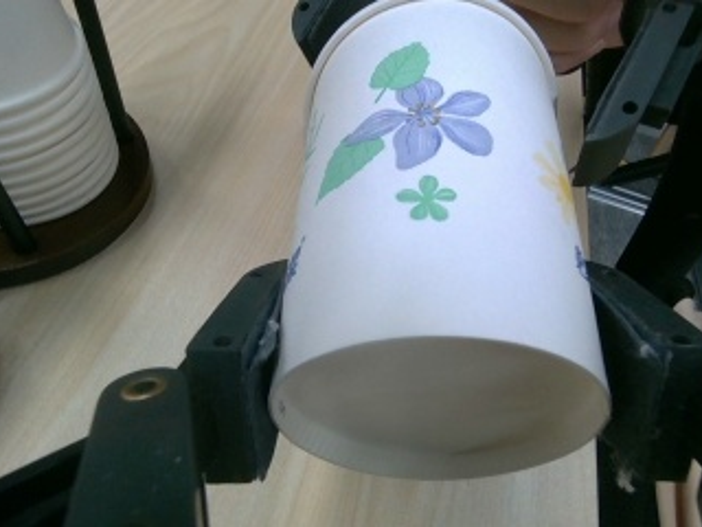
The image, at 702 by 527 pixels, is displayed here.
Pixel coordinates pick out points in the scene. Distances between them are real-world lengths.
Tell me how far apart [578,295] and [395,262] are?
26 mm

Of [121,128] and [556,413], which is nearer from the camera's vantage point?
[556,413]

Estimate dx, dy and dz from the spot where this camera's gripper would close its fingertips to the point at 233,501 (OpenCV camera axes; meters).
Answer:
(-0.055, 0.068, 0.041)

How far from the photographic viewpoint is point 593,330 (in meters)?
0.063

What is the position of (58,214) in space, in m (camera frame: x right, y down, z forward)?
(-0.110, -0.019, 0.186)

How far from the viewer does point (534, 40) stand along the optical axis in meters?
0.096

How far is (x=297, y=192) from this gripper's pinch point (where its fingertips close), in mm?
135

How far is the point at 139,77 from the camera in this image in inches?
10.25

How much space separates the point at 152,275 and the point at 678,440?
0.599 ft

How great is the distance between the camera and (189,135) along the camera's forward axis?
9.55 inches

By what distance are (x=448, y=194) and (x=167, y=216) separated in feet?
0.572

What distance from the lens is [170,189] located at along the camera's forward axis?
0.221 m

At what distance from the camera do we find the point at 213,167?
23.3 cm

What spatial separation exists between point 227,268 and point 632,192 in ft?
4.692

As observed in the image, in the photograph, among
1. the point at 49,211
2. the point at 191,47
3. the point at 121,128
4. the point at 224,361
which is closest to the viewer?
the point at 224,361

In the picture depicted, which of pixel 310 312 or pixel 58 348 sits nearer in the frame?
pixel 310 312

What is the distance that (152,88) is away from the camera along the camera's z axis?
0.257m

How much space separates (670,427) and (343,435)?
1.90 inches

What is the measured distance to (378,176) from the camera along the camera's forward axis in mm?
70

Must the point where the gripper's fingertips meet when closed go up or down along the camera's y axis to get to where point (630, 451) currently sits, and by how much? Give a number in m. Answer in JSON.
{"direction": "down", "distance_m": 0.020}

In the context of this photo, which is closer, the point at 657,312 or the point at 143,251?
the point at 657,312

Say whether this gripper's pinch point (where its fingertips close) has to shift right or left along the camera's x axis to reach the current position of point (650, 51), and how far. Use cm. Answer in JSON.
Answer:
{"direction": "right", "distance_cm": 4.8}

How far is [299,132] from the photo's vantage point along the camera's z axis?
25.8cm

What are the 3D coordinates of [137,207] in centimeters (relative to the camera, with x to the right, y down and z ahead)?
(-8.9, -2.4, 20.6)

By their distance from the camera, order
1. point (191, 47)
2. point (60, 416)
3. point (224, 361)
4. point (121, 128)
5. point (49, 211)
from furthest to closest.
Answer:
point (191, 47), point (121, 128), point (49, 211), point (60, 416), point (224, 361)

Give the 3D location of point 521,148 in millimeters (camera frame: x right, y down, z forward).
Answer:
(27, -18, 73)

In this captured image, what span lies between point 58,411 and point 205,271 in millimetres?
70
